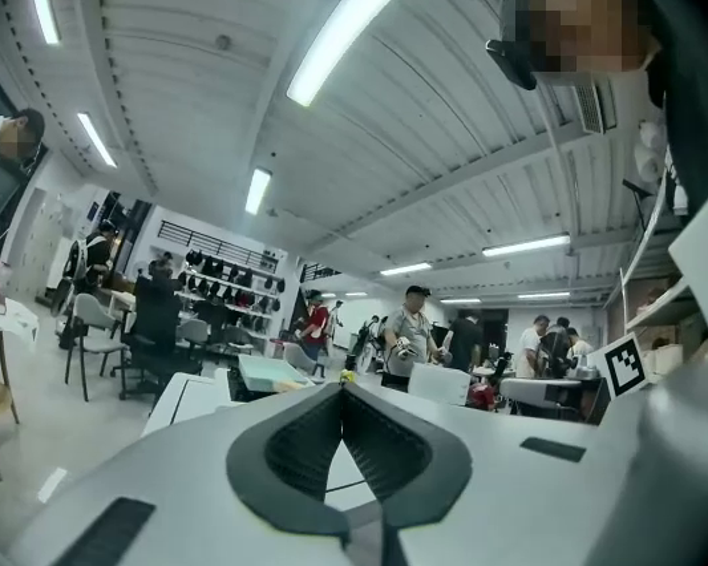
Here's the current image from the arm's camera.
Prompt: Point to a white table. If something is missing from the image, reply missing.
Response: (185, 401)

Prompt: I'm trying to figure out if the spot at (450, 214) or the spot at (261, 387) is closer to the camera. Which?
Response: The spot at (261, 387).

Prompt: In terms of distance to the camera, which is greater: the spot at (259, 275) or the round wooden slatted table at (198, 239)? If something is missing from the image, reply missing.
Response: missing

